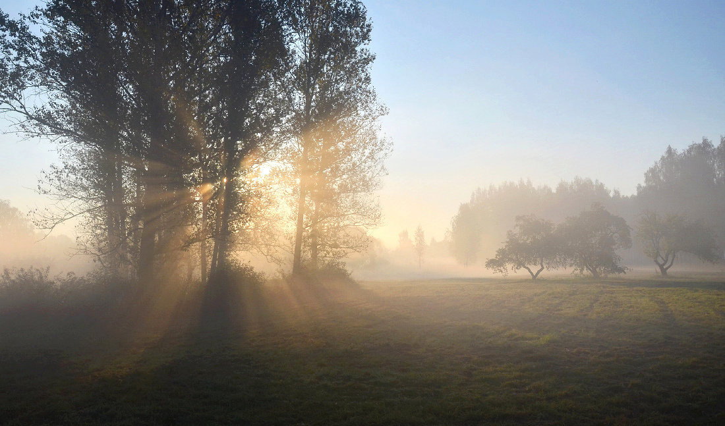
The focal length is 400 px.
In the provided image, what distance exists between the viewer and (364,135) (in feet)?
86.7

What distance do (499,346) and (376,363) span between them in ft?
14.4

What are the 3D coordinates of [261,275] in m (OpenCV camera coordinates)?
(-5.68, 3.54, 22.86)

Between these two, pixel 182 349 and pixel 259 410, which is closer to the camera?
pixel 259 410

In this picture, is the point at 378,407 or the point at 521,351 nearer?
the point at 378,407

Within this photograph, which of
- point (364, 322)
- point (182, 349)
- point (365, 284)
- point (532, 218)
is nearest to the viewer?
point (182, 349)

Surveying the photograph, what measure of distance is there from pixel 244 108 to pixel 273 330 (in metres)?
10.0

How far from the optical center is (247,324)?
1664 cm

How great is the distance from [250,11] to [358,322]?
1478 cm

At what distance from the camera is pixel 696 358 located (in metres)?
11.2

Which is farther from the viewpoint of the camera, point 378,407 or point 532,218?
point 532,218

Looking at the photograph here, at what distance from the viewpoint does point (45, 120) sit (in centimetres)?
1619

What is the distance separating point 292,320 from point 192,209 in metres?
6.60

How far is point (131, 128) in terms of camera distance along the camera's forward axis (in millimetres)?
16484

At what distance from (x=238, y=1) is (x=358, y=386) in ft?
56.4

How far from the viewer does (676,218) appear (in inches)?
1911

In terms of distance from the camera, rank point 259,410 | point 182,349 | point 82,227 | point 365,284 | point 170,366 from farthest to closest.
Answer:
1. point 365,284
2. point 82,227
3. point 182,349
4. point 170,366
5. point 259,410

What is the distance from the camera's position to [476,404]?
848 cm

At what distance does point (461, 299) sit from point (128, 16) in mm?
21500

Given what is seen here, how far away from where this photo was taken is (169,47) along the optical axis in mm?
16734

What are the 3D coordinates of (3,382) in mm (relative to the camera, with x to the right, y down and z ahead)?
(-8430, 3994, 9508)

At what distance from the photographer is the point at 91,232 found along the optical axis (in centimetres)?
2486

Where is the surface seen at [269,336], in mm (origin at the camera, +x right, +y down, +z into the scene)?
(-3368, 4451, 14617)
